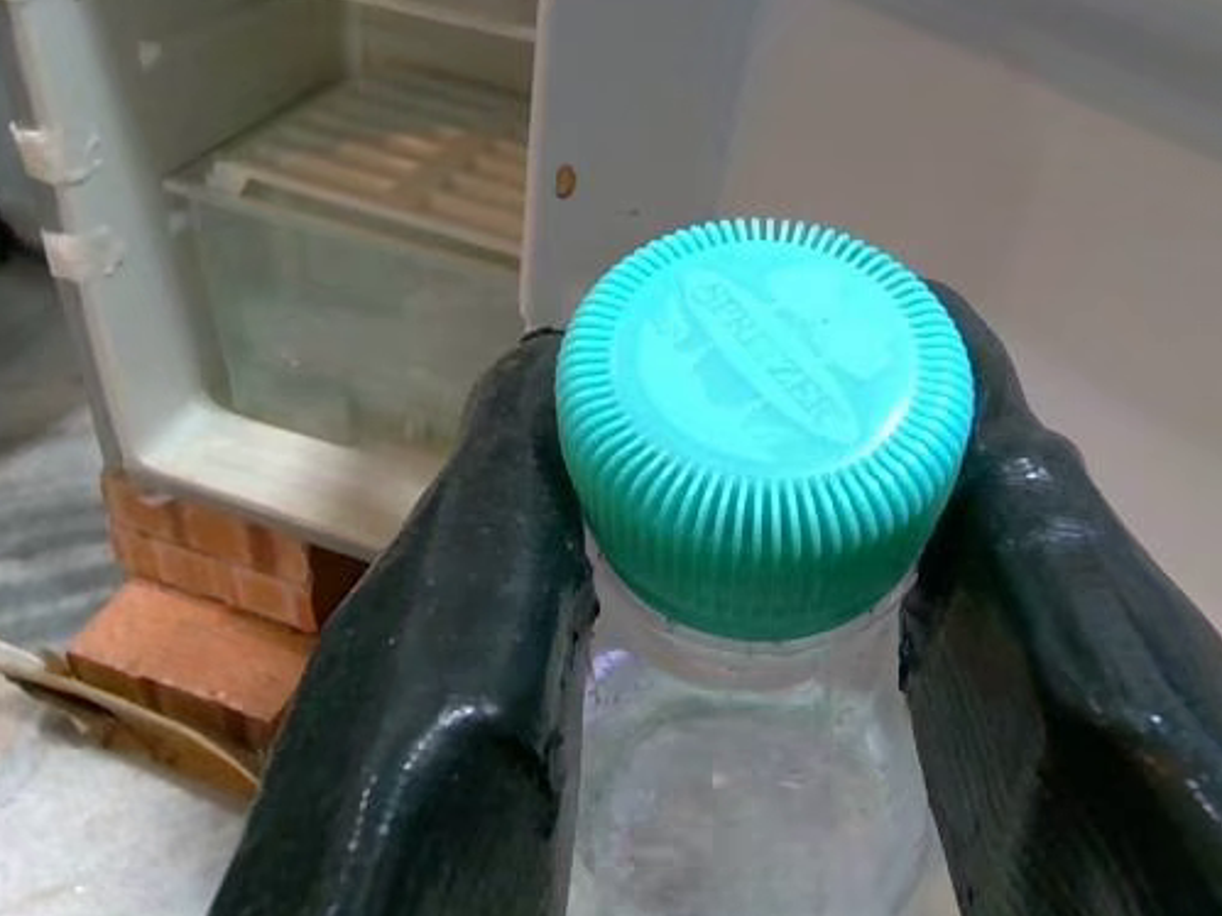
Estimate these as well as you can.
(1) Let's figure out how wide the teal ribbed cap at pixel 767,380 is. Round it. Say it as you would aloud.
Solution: three centimetres
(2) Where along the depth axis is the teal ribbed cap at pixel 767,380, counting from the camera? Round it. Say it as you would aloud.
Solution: seven centimetres
